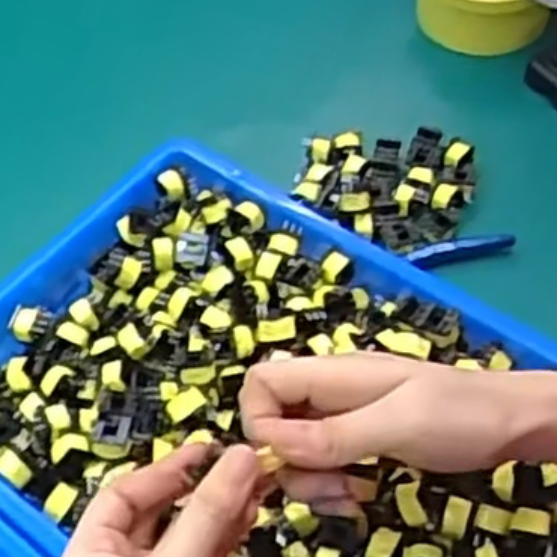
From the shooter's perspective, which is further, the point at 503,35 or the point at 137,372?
the point at 503,35

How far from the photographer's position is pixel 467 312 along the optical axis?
1.807 feet

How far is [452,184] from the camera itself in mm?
672

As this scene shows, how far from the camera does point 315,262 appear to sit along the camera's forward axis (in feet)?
1.926

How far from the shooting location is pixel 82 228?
62.5 centimetres

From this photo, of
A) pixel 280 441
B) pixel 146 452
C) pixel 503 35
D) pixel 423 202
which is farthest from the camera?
pixel 503 35

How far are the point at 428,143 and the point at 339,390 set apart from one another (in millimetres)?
325

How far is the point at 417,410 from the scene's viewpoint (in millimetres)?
401

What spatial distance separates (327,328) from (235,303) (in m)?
0.057

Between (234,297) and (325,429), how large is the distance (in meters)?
0.181

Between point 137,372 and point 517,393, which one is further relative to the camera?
point 137,372

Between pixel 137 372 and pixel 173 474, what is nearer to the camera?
pixel 173 474

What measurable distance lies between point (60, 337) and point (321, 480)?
22.3cm

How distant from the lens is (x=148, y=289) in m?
0.608

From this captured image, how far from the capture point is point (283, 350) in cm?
55.2

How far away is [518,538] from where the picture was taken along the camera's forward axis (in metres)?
0.483

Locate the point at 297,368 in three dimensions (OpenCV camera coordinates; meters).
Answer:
(0.008, 0.037, 0.420)

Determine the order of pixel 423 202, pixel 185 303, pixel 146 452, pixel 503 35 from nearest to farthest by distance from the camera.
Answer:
pixel 146 452, pixel 185 303, pixel 423 202, pixel 503 35

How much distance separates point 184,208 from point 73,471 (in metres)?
0.184

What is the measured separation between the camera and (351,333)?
0.548 metres

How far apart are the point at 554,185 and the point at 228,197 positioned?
226mm

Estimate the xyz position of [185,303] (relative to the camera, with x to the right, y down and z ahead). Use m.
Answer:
(-0.053, 0.014, 0.581)

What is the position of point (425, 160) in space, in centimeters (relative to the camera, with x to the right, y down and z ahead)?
(10.1, -8.1, 68.8)
